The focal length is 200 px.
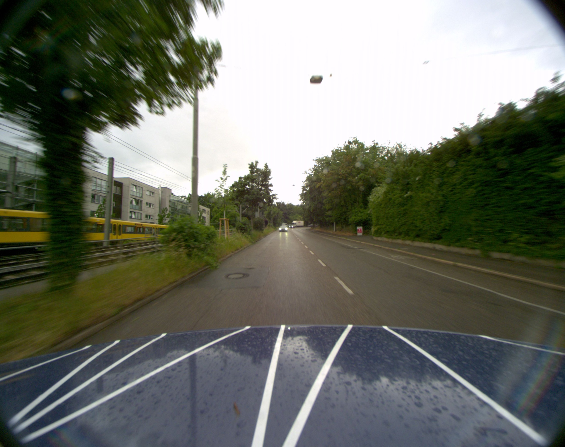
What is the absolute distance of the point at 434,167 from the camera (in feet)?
36.2

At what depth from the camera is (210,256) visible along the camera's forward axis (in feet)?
27.5

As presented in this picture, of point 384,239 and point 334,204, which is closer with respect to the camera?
point 384,239

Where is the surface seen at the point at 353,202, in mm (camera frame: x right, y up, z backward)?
(9676, 3260, -27432)

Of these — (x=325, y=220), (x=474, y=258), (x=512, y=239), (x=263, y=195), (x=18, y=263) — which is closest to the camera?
(x=512, y=239)

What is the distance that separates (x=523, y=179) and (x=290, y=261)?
9017 millimetres

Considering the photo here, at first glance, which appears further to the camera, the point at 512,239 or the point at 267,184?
the point at 267,184

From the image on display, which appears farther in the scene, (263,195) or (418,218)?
(263,195)

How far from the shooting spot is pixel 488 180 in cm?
790

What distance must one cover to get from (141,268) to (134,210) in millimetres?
43181

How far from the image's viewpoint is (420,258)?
368 inches

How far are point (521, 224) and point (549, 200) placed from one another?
1.05 meters

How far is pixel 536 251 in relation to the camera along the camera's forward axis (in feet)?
21.4

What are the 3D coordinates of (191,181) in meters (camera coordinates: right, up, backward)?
(-3.92, 1.89, -8.44)

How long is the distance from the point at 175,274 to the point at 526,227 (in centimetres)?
1177

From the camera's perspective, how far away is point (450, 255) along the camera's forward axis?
9579 mm

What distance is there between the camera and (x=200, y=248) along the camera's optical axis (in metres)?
7.49

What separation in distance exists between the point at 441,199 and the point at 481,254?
3111 millimetres

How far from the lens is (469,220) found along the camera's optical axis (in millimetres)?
8918

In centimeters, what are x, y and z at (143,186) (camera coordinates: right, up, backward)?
(-2985, 840, -4222)

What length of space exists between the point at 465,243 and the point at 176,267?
39.7 feet

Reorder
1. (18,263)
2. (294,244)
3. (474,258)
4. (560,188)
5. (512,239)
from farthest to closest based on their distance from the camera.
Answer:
(294,244)
(18,263)
(474,258)
(512,239)
(560,188)

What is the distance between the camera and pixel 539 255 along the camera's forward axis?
647 cm
